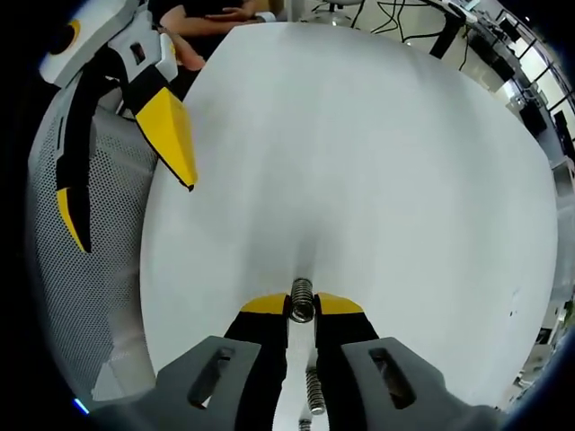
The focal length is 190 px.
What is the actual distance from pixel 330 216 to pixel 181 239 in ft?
0.47

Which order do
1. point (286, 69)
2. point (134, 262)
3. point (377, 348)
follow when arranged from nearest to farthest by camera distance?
point (377, 348) → point (134, 262) → point (286, 69)

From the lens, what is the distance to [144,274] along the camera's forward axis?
15.5 centimetres

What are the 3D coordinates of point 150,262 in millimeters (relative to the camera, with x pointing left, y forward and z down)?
(156, 157, 55)

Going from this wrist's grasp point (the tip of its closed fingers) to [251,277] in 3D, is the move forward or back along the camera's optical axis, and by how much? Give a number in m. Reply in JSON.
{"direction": "forward", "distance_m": 0.029}

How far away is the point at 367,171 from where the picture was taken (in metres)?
0.17

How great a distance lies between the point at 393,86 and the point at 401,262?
219 mm

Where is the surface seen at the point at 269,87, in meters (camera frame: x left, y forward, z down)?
(0.029, 0.188, -0.145)

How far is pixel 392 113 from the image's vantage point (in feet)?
0.59

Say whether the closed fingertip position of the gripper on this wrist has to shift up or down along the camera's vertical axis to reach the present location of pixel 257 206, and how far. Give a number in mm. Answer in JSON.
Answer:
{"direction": "up", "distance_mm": 66}

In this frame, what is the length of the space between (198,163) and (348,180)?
14.9 cm

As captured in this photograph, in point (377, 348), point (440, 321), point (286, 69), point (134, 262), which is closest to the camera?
point (377, 348)

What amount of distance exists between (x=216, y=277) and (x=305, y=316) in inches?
3.82

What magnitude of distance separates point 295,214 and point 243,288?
0.262 ft

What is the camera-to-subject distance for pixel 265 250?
0.519ft

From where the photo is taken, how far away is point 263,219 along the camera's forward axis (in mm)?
163

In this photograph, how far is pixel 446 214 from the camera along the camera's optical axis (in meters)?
0.16

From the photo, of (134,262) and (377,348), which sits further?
(134,262)

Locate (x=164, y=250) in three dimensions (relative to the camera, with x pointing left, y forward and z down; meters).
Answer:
(0.133, 0.159, 0.041)

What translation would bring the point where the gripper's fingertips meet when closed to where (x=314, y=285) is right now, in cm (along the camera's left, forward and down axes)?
(-1.2, 2.7, 0.0)

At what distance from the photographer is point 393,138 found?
174 mm

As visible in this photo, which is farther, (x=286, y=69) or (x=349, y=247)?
(x=286, y=69)

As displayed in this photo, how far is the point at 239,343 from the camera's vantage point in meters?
0.06

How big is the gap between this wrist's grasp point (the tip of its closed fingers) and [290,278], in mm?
30

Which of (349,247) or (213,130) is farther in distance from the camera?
(213,130)

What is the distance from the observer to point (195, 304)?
15.0 cm

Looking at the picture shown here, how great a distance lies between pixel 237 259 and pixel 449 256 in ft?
0.71
